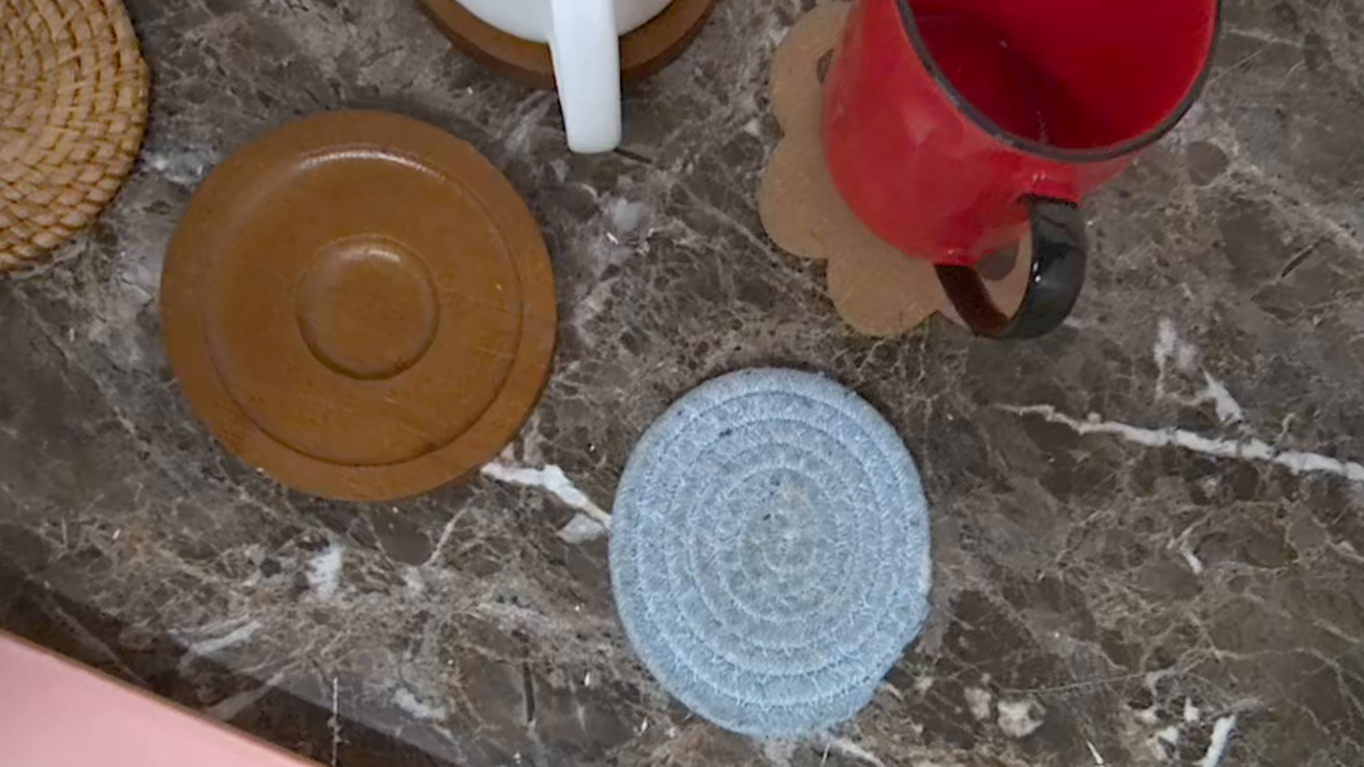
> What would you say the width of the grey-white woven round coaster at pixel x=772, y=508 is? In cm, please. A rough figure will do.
10
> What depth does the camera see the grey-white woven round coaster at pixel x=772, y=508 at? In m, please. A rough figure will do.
0.28
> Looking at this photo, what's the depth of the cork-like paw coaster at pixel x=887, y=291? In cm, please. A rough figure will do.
30
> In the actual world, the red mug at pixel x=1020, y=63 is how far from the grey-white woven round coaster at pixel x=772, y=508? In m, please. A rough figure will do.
0.16
